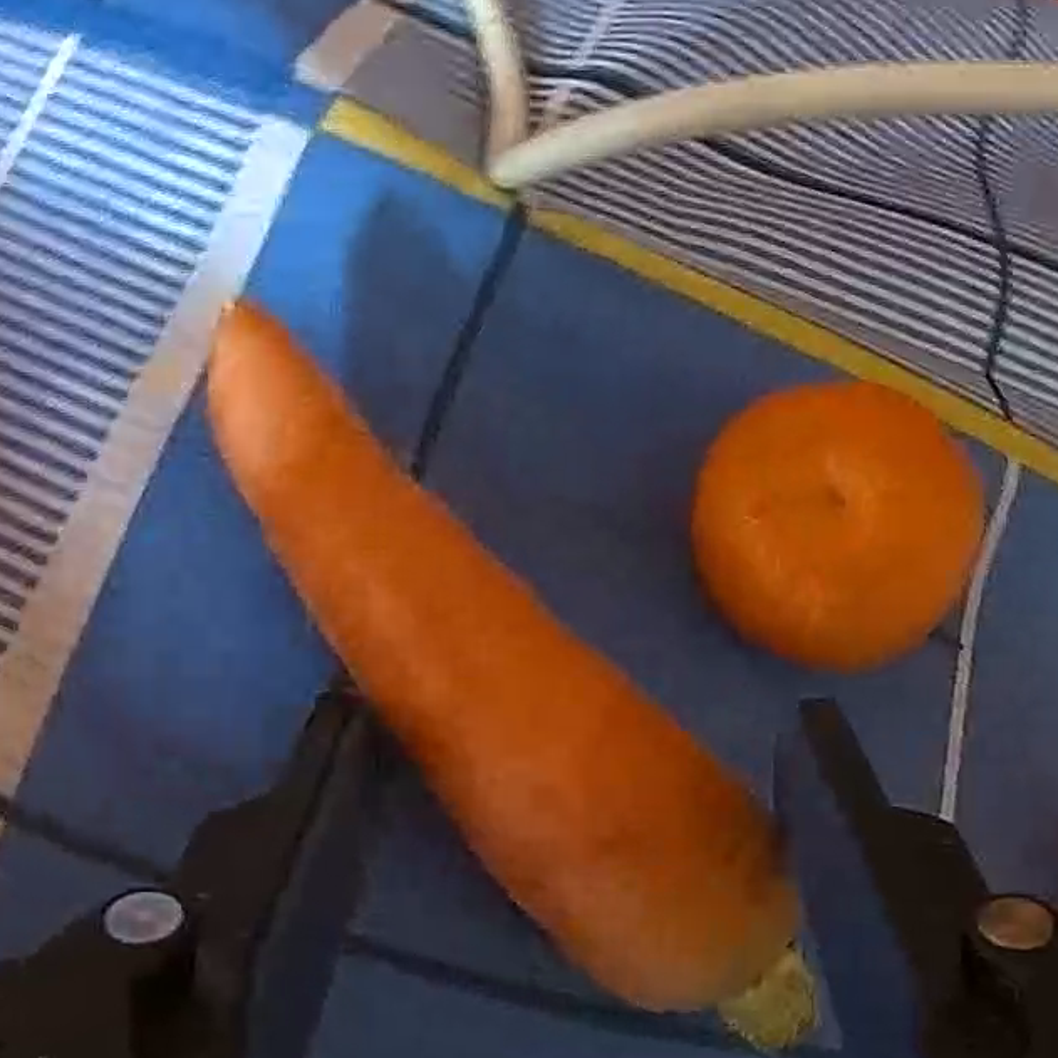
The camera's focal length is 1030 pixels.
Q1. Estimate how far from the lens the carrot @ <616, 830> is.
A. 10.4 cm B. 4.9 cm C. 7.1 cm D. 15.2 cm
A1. A

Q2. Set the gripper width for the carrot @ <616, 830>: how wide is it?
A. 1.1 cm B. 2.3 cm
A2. B

